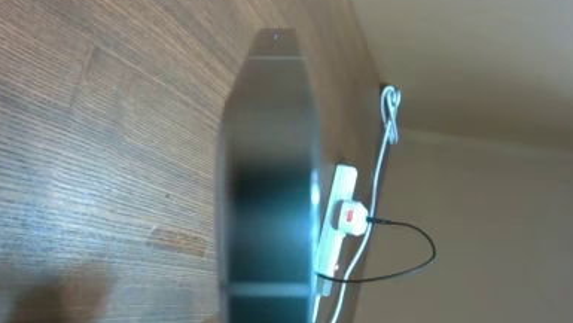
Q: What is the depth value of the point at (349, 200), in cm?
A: Roughly 74.4 cm.
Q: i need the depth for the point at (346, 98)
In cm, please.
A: 75.4 cm or so.
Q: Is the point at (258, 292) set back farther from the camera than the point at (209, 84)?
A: No
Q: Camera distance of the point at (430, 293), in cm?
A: I'd say 104.0 cm.
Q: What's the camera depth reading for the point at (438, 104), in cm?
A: It's about 99.0 cm away.
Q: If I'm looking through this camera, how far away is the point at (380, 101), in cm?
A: Looks like 98.2 cm.
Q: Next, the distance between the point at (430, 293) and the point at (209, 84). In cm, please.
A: I'd say 82.9 cm.
